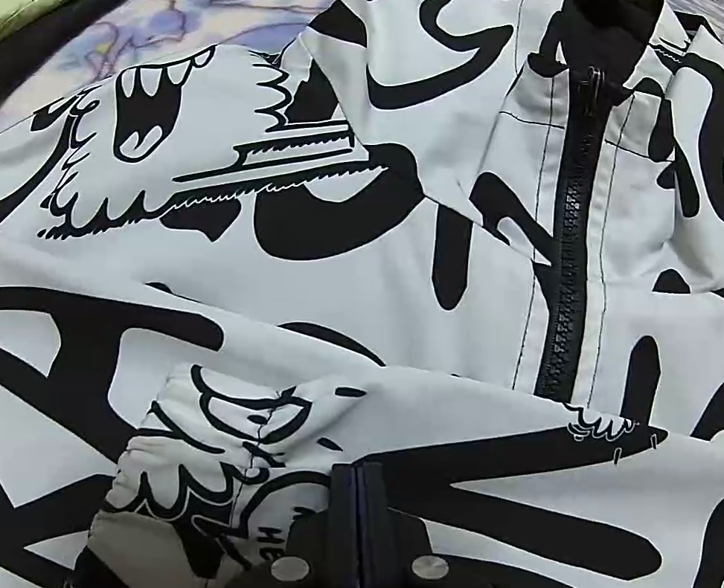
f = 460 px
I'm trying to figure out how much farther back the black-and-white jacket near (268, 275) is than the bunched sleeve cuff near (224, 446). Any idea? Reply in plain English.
Just about 1.1 inches.

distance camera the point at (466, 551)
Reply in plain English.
Somewhere near 4.1 inches.

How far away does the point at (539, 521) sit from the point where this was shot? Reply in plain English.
The point at (539, 521) sits about 4.2 inches away.

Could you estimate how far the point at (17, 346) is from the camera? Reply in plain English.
The camera is 4.5 inches from the point at (17, 346).

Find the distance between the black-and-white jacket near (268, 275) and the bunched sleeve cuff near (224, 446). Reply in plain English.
Straight line: 2.0 inches.

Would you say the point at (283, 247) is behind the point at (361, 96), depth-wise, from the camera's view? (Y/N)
N.

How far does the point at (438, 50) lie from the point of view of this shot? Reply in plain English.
Around 7.1 inches.

